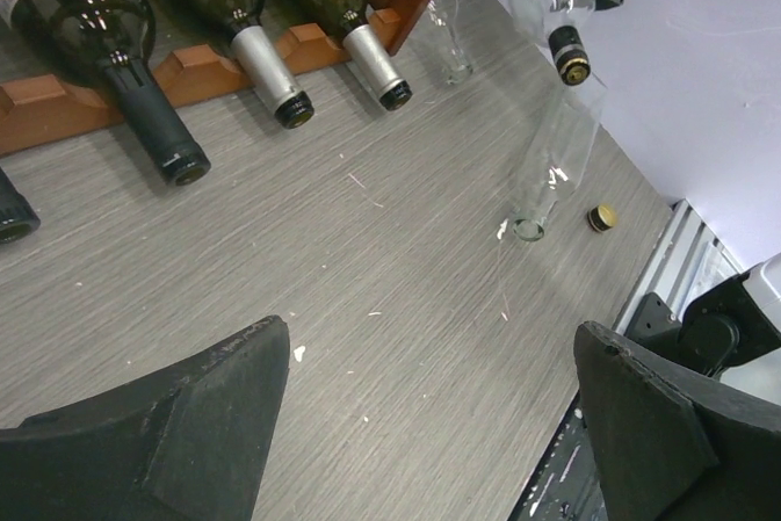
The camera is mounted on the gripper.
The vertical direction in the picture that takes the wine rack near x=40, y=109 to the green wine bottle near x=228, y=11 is up.
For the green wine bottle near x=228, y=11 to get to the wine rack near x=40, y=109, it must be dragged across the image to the left.
